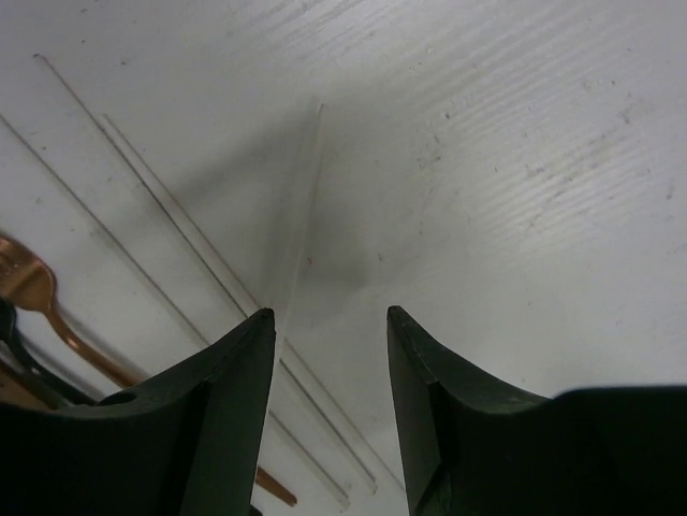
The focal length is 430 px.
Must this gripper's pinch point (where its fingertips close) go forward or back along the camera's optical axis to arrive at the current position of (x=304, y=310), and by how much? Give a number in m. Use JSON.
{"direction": "forward", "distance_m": 0.028}

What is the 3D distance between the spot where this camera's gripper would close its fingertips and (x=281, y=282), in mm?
32

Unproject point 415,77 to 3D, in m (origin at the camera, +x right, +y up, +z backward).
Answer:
(0.023, 0.060, -0.138)

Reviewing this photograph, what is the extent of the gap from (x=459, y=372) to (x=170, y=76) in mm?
128

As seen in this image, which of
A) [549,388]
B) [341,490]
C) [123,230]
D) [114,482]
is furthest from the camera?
[341,490]

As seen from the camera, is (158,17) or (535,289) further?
(535,289)

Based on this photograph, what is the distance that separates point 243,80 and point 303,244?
0.201ft

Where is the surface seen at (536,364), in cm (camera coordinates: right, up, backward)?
(8.4, -4.6, -18.5)

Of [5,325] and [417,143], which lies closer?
[417,143]

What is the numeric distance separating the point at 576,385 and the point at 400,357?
12.2 centimetres

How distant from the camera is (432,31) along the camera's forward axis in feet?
0.432

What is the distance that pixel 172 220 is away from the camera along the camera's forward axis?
0.529 feet

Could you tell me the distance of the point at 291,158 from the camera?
150 mm

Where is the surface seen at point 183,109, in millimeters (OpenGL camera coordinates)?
(-55, 52, -144)

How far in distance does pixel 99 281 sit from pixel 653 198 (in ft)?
0.711

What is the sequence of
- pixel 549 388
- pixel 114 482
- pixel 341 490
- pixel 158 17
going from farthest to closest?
pixel 341 490, pixel 549 388, pixel 158 17, pixel 114 482

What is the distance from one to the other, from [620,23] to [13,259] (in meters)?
0.232

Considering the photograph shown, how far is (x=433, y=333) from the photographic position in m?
0.180

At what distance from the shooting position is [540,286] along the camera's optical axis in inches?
6.65

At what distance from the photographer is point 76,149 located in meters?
0.151

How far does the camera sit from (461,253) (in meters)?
0.164

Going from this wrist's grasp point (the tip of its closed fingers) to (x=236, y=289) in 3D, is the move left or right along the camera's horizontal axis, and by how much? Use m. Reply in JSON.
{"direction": "left", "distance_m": 0.039}

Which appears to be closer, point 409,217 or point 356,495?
point 409,217

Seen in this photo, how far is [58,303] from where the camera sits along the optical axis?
7.04 inches

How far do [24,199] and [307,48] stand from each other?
0.398ft

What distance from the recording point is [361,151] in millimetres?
148

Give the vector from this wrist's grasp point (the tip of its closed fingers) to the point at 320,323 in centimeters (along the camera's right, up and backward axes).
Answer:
(-0.5, -0.7, -3.0)
